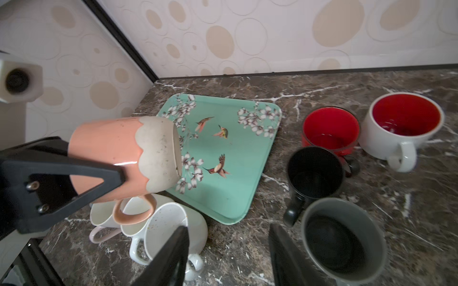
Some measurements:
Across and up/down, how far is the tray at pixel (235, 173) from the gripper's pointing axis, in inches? right: 0.8 / down: 5.9
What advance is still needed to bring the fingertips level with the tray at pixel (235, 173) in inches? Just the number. 9.8
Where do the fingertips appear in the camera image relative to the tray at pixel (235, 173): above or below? below
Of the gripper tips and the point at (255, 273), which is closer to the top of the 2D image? the gripper tips
